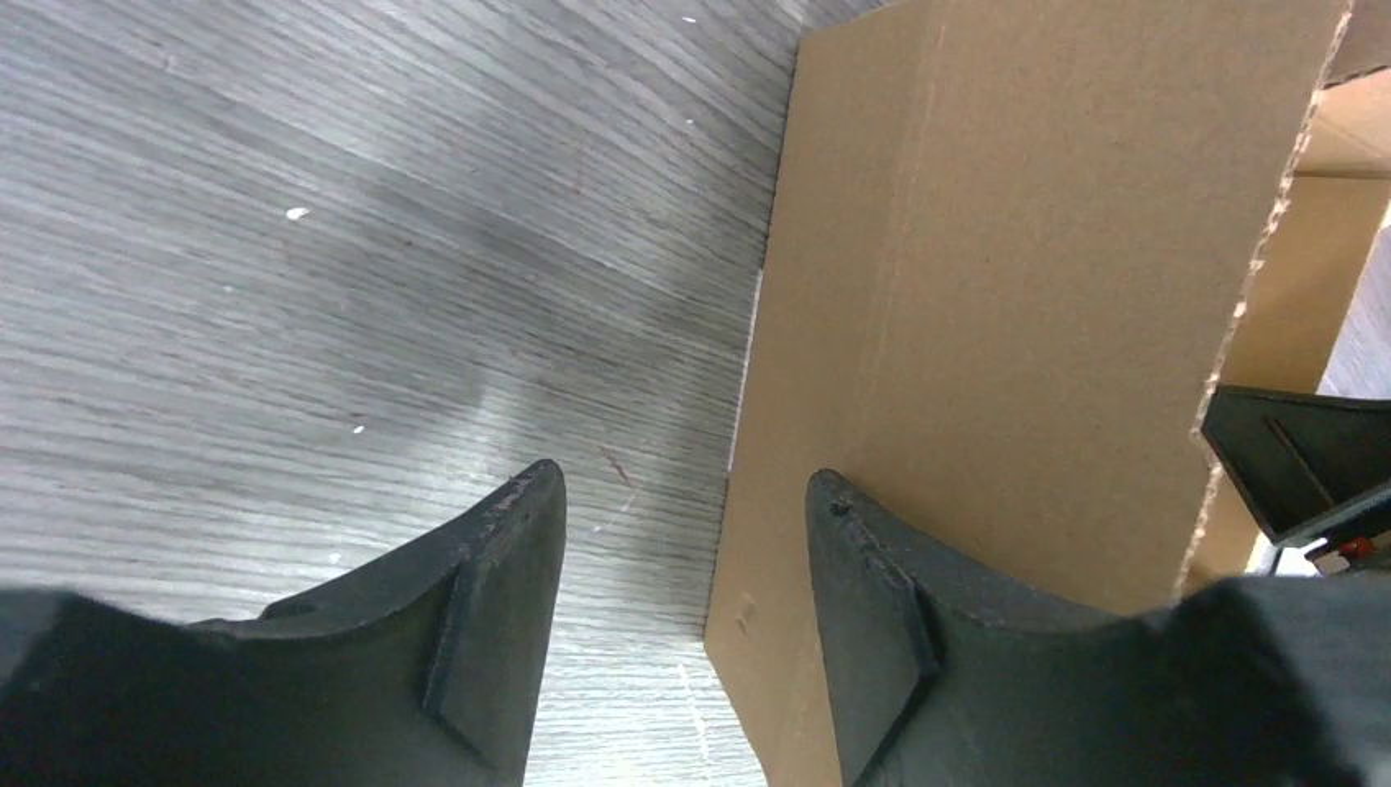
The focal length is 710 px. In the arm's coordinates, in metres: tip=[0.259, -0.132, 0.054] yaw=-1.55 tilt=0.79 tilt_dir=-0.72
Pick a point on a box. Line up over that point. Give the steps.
Box: pixel (1040, 187)
Spot straight below the gripper: (593, 425)
Error right in the picture: about 0.034 m
Error up in the picture: about 0.060 m
Picture right, in the arm's axes = (cos(yaw), sin(yaw)) = (cos(-1.55), sin(-1.55)) = (0.021, -1.000)
Picture up, in the arm's axes = (-sin(yaw), cos(yaw)) = (1.000, 0.021)
Move = error right * picture right + error up * picture up = 0.034 * (0.021, -1.000) + 0.060 * (1.000, 0.021) = (0.061, -0.033) m
Target = tip + move = (0.259, -0.132) + (0.061, -0.033) = (0.320, -0.165) m
Length of the move = sqrt(0.061^2 + (-0.033)^2) = 0.069 m
Lined up to begin with (within 0.02 m)? 0.069 >= 0.02, so no
